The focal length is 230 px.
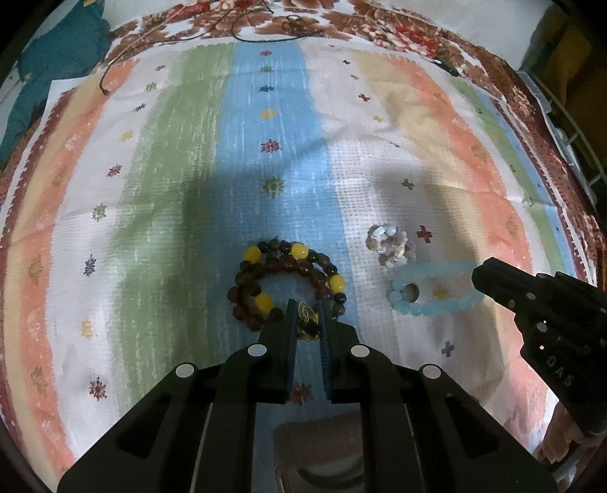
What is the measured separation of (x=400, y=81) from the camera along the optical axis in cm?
32.4

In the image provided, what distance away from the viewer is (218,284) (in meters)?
0.172

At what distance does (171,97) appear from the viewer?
9.27 inches

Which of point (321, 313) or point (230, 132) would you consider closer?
point (321, 313)

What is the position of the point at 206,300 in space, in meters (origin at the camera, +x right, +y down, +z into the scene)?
(-0.078, 0.039, 0.166)

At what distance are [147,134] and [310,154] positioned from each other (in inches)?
8.09

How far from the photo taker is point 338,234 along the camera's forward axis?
0.201m

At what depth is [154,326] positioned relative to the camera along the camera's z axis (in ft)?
0.488

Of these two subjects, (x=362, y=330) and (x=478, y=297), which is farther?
(x=478, y=297)

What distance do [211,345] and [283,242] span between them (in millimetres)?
101

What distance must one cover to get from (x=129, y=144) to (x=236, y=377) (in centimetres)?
29.5

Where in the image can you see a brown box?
[323,451]

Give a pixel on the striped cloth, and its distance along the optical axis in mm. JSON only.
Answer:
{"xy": [189, 151], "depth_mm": 210}

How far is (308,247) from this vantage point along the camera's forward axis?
0.638 ft

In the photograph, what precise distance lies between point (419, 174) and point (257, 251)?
0.649 ft

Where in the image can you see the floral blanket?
[398,34]

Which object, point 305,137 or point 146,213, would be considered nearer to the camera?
point 146,213

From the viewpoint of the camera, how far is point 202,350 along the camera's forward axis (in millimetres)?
152

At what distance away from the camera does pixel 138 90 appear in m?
0.235

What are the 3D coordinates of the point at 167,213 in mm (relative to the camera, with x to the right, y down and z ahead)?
(-127, -33, 182)

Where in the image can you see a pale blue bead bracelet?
(433, 288)
